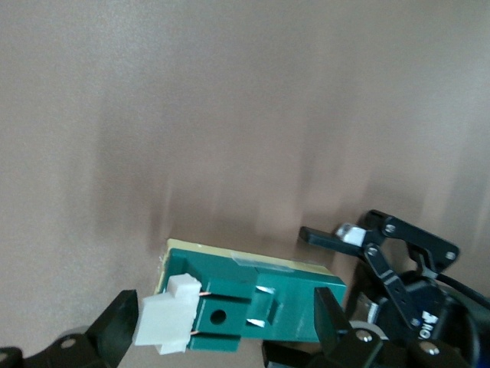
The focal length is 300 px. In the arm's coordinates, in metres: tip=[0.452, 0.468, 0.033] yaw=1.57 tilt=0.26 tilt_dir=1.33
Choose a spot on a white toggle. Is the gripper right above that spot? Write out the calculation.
White toggle: at (164, 316)
Going straight down, the gripper lands at: (227, 293)
Offset right in the image: about -0.033 m
Offset up in the image: about 0.001 m
Image right, in the arm's axes = (cos(yaw), sin(yaw)) = (cos(1.57), sin(1.57)) = (0.001, 1.000)
Image up, in the arm's axes = (-sin(yaw), cos(yaw)) = (-1.000, 0.001)
Move = offset right * image right + offset up * image up = -0.033 * (0.001, 1.000) + 0.001 * (-1.000, 0.001) = (-0.001, -0.033) m
Target = tip + move = (0.452, 0.468) + (-0.001, -0.033) = (0.451, 0.435) m
Length of the move = sqrt((-0.001)^2 + (-0.033)^2) = 0.033 m
Lined up (within 0.02 m)? 0.033 >= 0.02, so no
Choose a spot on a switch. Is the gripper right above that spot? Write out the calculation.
Switch: at (253, 303)
Going straight down, the gripper lands at: (227, 293)
Offset right in the image: about 0.016 m
Offset up in the image: about -0.012 m
Image right, in the arm's axes = (cos(yaw), sin(yaw)) = (cos(1.57), sin(1.57)) = (0.001, 1.000)
Image up, in the arm's axes = (-sin(yaw), cos(yaw)) = (-1.000, 0.001)
Move = offset right * image right + offset up * image up = 0.016 * (0.001, 1.000) + (-0.012) * (-1.000, 0.001) = (0.012, 0.016) m
Target = tip + move = (0.452, 0.468) + (0.012, 0.016) = (0.464, 0.484) m
Length of the move = sqrt(0.012^2 + 0.016^2) = 0.02000 m
Lined up (within 0.02 m)? 0.02000 >= 0.02, so no
